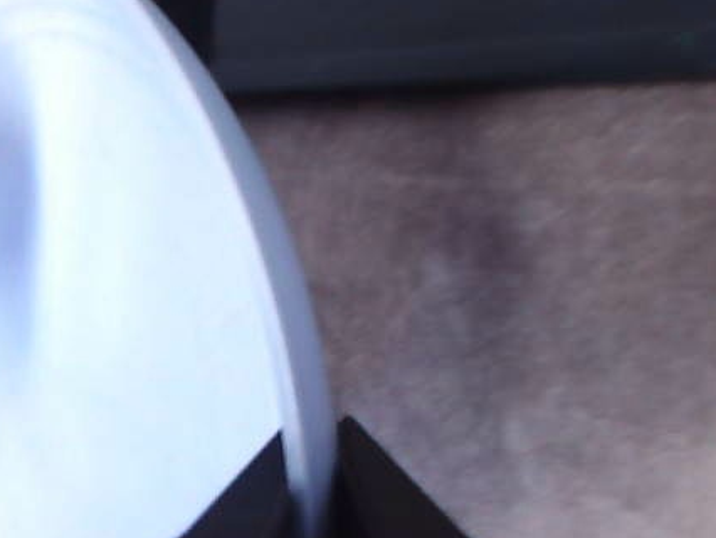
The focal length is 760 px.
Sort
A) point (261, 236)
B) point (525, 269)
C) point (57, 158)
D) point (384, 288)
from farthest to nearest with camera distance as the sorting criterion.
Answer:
point (384, 288) > point (525, 269) > point (57, 158) > point (261, 236)

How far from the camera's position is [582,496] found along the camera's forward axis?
0.188 m

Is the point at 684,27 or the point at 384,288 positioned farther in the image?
the point at 384,288

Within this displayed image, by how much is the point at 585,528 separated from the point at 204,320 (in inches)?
4.35

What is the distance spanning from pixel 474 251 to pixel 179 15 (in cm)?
15.8

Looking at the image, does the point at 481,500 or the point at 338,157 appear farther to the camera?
the point at 338,157

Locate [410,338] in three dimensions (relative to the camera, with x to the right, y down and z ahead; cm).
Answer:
(1.5, 2.0, 22.0)

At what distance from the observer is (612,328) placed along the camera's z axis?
188 millimetres

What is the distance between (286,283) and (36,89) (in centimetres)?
9.8

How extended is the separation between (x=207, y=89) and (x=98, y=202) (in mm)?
68

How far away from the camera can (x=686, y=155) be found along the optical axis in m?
0.182

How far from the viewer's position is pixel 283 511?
90 mm

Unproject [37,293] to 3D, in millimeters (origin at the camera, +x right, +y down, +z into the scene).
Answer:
(-75, 6, 176)

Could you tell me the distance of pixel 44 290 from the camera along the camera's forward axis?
0.174 meters

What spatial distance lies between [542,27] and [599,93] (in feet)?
0.078

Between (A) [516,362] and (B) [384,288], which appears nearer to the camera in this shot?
(A) [516,362]

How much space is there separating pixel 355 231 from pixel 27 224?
3.85 inches

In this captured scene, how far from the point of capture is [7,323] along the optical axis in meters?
0.186

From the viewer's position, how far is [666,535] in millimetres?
177

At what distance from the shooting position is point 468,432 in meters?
0.207

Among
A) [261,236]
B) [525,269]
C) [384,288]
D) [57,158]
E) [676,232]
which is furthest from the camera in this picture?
[384,288]

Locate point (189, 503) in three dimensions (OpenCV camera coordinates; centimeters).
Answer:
(-3.2, 4.4, 14.4)

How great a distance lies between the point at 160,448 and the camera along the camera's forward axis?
0.492 feet
